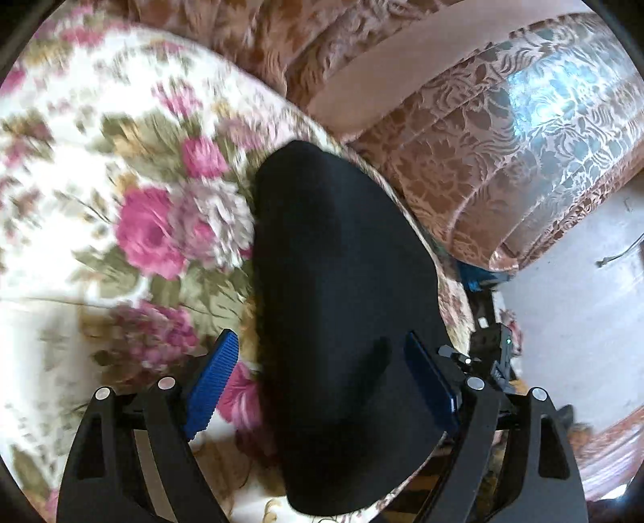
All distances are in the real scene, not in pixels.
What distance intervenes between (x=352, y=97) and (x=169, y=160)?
13.22 inches

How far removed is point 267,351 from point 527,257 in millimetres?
1184

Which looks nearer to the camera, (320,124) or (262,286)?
(262,286)

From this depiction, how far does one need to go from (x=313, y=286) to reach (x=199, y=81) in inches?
10.45

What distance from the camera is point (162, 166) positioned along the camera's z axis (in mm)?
136

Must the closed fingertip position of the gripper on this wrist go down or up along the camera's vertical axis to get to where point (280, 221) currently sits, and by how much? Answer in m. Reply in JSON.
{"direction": "up", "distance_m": 0.066}

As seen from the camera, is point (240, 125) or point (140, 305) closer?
point (140, 305)

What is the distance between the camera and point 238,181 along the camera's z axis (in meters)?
0.192

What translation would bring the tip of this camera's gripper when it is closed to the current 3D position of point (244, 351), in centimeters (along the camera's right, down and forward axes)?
(-4.7, 1.6, 1.0)

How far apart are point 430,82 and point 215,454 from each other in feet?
1.817

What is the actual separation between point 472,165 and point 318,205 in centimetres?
49.9

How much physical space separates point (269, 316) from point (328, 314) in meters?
0.038

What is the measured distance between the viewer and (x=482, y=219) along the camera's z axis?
55.2cm

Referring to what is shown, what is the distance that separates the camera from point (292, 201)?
0.520 feet

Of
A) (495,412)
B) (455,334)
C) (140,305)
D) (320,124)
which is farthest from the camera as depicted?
(455,334)

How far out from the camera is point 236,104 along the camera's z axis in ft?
0.769

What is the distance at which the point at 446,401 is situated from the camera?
0.229 feet

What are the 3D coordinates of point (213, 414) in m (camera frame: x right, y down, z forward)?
(-0.057, 0.077, 0.105)

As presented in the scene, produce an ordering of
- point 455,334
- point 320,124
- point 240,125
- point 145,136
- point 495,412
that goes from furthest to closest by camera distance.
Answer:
point 455,334 → point 320,124 → point 240,125 → point 145,136 → point 495,412

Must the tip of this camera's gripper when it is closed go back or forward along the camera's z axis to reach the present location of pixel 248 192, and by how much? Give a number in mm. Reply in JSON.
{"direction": "forward", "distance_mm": 67}

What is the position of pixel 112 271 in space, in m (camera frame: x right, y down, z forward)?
(-0.108, 0.001, 0.094)

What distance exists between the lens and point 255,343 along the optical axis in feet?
0.489

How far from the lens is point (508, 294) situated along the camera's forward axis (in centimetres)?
110.6

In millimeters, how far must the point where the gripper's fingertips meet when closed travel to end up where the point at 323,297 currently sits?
20

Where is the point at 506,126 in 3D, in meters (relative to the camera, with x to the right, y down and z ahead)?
(0.396, -0.307, 0.358)

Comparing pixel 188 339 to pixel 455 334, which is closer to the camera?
pixel 188 339

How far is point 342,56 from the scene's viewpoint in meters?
0.297
